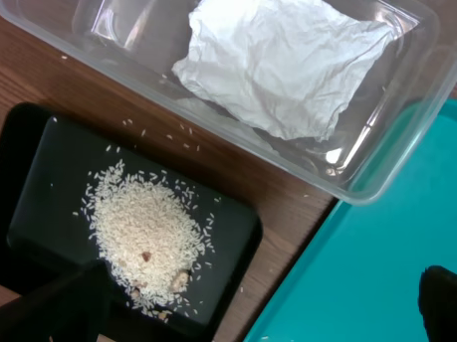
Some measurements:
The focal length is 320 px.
[request] Distance between end-effector fingertips and the black tray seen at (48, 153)?
[1] 35 cm [2] 57 cm
[reply] [1]
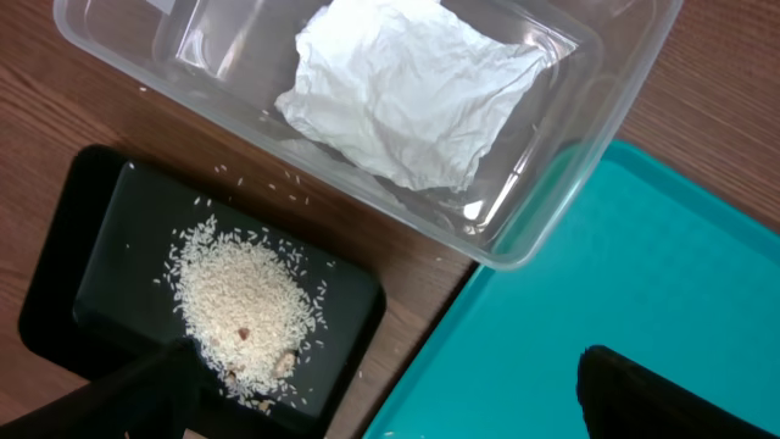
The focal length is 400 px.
[request] Distance between end-effector fingertips and the black tray seen at (123, 207)?
[1] 20 cm [2] 35 cm
[reply] [2]
